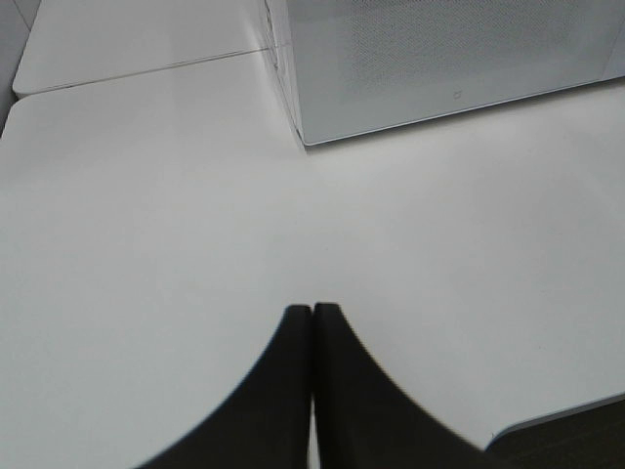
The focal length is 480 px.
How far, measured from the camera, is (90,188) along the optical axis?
1.819 feet

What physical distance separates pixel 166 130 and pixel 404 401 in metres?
0.587

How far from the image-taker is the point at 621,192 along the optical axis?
0.476 meters

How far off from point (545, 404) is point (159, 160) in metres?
0.461

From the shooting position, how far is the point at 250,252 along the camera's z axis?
0.470 meters

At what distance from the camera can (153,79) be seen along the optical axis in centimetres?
69.5

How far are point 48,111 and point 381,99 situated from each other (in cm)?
45.9

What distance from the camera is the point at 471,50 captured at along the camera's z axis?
49.8cm

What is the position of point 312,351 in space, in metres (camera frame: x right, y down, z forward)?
(0.000, 0.027, 0.096)

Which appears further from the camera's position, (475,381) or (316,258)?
(316,258)

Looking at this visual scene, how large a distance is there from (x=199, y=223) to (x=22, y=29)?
57.5 cm

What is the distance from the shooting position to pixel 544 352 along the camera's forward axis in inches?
14.84

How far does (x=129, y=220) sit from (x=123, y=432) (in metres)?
0.222

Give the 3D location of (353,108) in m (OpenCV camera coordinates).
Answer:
(0.046, -0.112, 0.520)

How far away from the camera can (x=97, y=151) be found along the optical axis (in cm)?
59.7

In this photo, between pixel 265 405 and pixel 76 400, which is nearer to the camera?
pixel 265 405

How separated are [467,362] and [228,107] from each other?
428 millimetres

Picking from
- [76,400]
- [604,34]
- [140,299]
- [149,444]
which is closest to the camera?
[149,444]

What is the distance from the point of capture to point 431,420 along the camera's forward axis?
0.071 metres

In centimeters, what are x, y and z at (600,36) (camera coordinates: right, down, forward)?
(31.2, -19.0, 52.3)

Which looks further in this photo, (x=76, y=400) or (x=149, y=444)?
(x=76, y=400)

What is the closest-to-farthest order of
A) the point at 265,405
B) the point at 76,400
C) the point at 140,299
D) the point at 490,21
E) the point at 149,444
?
the point at 265,405 < the point at 149,444 < the point at 76,400 < the point at 140,299 < the point at 490,21

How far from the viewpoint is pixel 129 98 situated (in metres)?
0.669
